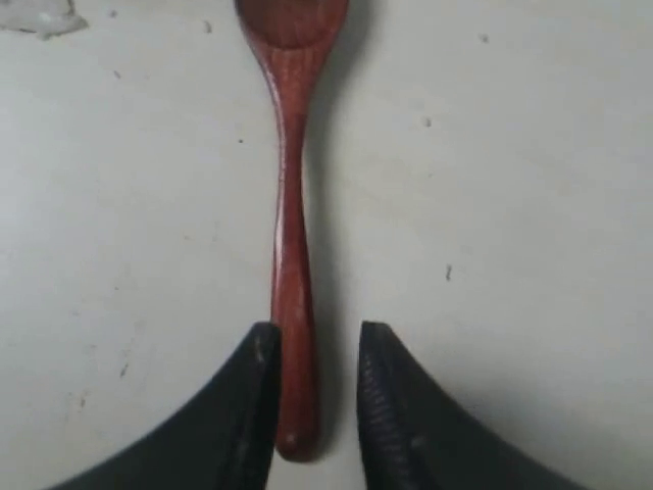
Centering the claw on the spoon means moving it 10 millimeters left and 72 millimeters up.
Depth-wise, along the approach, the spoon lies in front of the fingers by 75 millimeters.
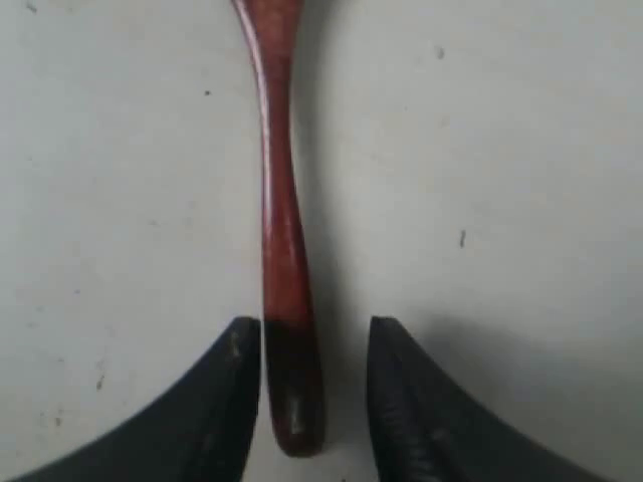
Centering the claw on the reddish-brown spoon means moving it 12 millimeters left and 75 millimeters up.
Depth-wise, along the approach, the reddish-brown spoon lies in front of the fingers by 33 millimeters.
